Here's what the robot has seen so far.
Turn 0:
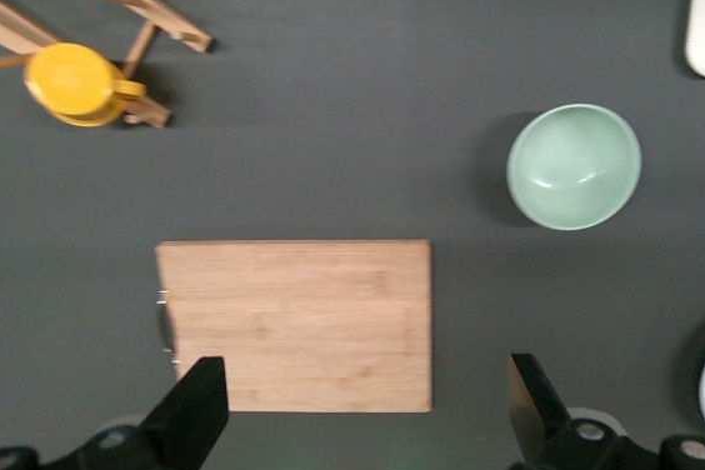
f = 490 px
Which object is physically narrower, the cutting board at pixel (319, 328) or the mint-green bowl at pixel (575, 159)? The mint-green bowl.
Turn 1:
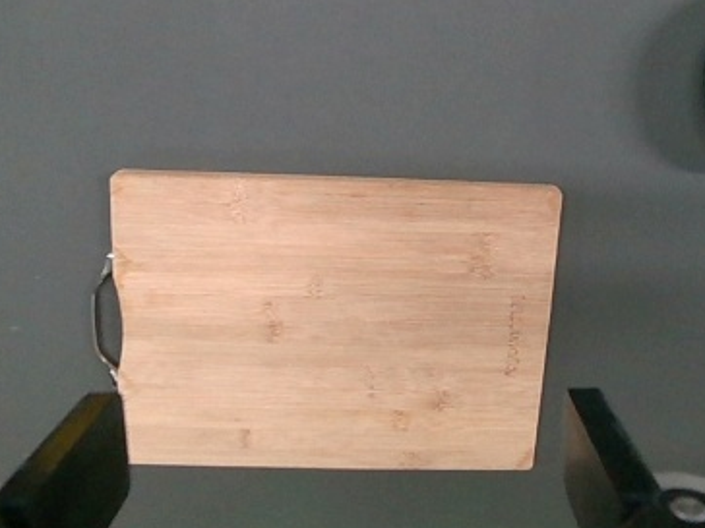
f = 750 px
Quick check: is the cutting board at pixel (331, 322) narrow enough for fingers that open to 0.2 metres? No.
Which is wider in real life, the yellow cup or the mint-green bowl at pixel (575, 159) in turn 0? The mint-green bowl.
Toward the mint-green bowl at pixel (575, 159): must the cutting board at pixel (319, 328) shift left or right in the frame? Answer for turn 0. Right.
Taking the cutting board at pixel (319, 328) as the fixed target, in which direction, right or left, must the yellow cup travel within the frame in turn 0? Right.
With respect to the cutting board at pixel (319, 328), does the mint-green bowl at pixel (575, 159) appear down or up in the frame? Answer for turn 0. Up.
